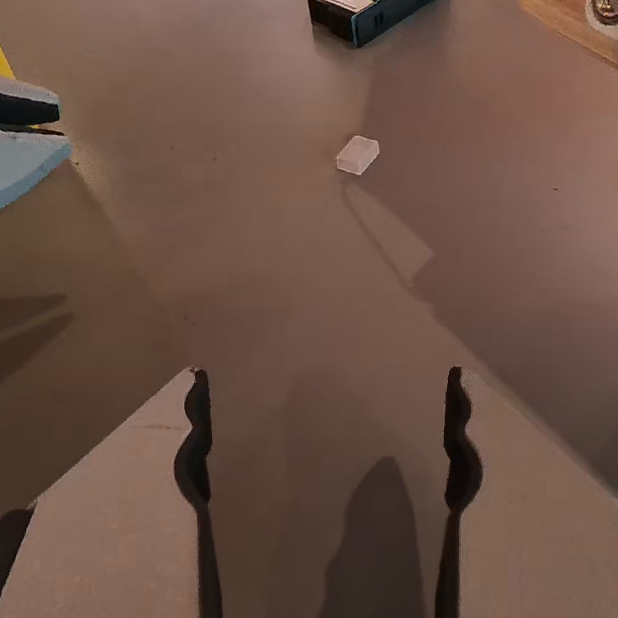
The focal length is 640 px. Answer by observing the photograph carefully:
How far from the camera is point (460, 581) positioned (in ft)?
0.246

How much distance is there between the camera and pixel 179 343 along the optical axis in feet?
0.742

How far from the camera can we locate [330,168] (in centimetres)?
27.8

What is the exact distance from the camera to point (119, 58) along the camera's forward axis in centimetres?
35.7

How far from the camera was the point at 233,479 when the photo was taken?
0.187 meters

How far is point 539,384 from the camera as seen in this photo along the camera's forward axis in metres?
0.195

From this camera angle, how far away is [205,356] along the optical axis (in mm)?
221
